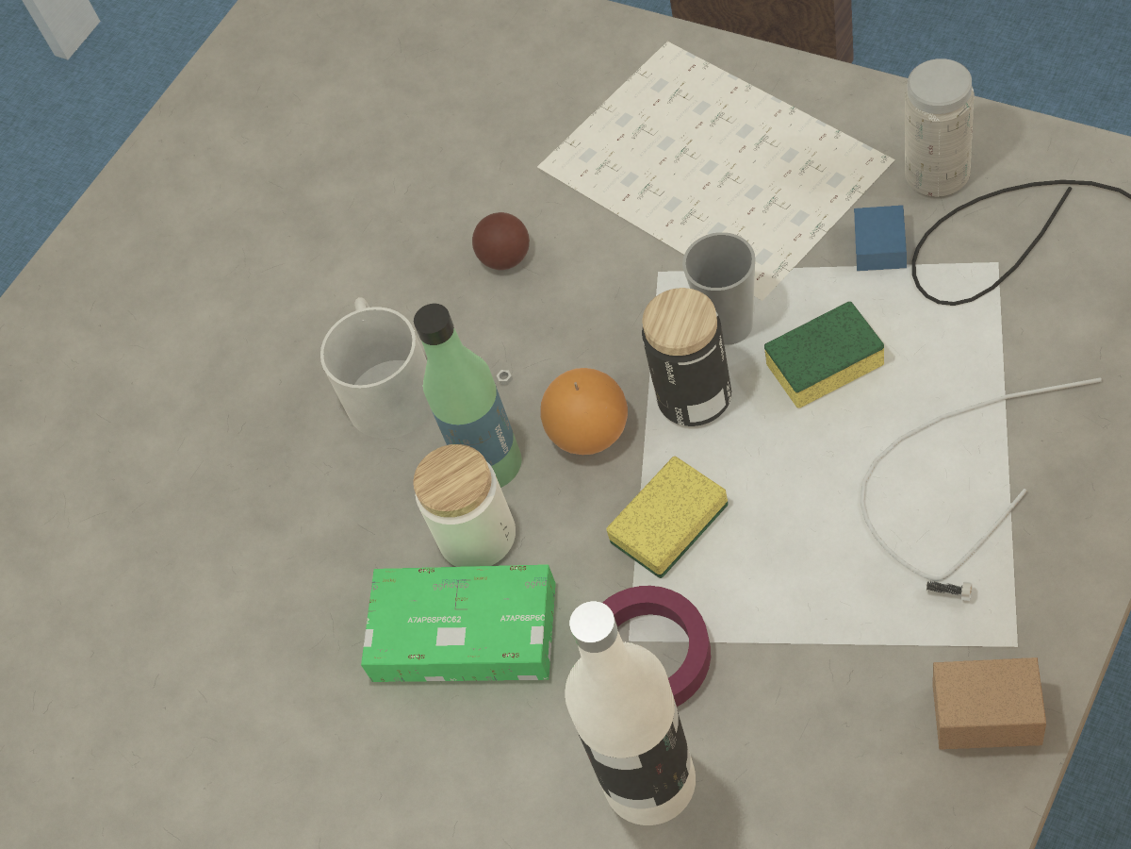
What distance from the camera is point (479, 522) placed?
4.714ft

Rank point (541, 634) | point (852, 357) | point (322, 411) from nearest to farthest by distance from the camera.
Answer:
point (541, 634), point (852, 357), point (322, 411)

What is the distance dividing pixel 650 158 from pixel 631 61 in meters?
0.14

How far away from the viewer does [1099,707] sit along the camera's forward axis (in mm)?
2290

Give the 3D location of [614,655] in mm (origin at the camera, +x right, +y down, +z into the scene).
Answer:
(33, 156, 1144)

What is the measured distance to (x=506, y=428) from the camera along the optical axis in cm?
150.1

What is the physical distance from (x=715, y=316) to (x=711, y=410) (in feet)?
0.36

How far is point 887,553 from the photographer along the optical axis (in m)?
1.45

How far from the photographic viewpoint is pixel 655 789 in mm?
1291

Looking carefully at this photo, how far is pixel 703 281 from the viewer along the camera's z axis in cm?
156.9

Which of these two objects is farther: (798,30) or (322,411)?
(798,30)

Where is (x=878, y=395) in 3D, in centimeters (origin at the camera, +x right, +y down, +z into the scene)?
(28.4, -2.6, 153.0)

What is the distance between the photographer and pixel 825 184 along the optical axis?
166.8 cm

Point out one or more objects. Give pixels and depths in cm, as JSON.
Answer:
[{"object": "box", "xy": [460, 624], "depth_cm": 143.8}, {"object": "mug", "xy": [373, 359], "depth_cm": 163.3}]

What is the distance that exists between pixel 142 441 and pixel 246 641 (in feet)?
0.85

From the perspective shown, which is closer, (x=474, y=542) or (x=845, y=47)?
(x=474, y=542)

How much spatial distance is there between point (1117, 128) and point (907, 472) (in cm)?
155.3

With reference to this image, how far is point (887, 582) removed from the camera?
1.43 metres
